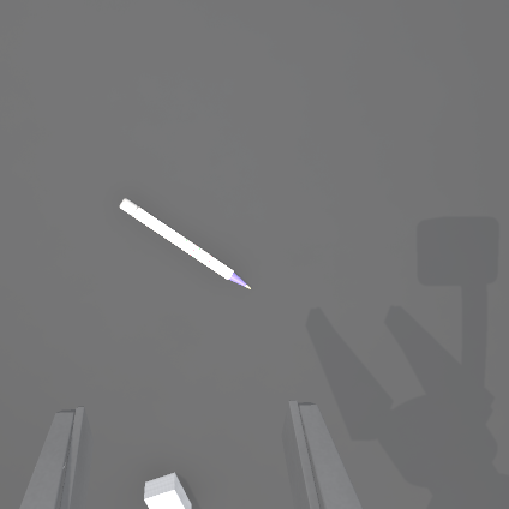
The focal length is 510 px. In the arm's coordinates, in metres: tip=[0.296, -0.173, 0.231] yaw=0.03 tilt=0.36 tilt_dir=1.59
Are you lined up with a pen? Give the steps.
Pen: at (180, 241)
Going straight down, the gripper lands at: (180, 201)
Error right in the image ≈ -0.001 m
Error up in the image ≈ -0.027 m
Image right, in the arm's axes = (cos(yaw), sin(yaw)) = (cos(0.03), sin(0.03)) = (1.000, 0.030)
Image up, in the arm's axes = (-sin(yaw), cos(yaw)) = (-0.030, 1.000)
Move = error right × image right + error up × image up = -0.001 × (1.000, 0.030) + (-0.027) × (-0.030, 1.000) = (0.000, -0.027) m
Target = tip + move = (0.296, -0.173) + (0.000, -0.027) = (0.296, -0.200) m
Length of the move = √(0.000² + (-0.027)²) = 0.027 m
Lined up (within 0.02 m)? 0.027 ≥ 0.02, so no
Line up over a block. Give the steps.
Block: at (168, 502)
Going straight down, the gripper lands at: (180, 201)
Error right in the image ≈ -0.017 m
Error up in the image ≈ -0.250 m
Image right, in the arm's axes = (cos(yaw), sin(yaw)) = (cos(0.03), sin(0.03)) = (1.000, 0.030)
Image up, in the arm's axes = (-sin(yaw), cos(yaw)) = (-0.030, 1.000)
Move = error right × image right + error up × image up = -0.017 × (1.000, 0.030) + (-0.250) × (-0.030, 1.000) = (-0.010, -0.251) m
Target = tip + move = (0.296, -0.173) + (-0.010, -0.251) = (0.286, -0.424) m
Length of the move = √((-0.010)² + (-0.251)²) = 0.251 m
Lined up to begin with (within 0.02 m)? 0.251 ≥ 0.02, so no
